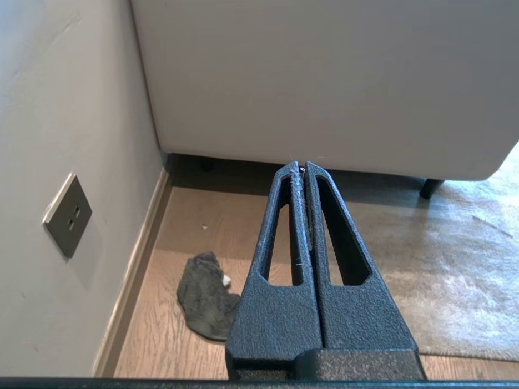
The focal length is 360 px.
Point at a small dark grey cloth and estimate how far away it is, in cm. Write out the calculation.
Position in the image: (210, 304)
Edges: (195, 331), (219, 264)
Size in pixels = √((219 - 195)² + (331 - 264)²) = 71 px
True size ≈ 14.8 cm
Distance from the camera = focal length × true size / size in pixels = 360 × 14.8 / 71 = 75.0 cm
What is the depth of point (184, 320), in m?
0.77
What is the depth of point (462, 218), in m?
1.02
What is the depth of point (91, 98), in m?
0.52
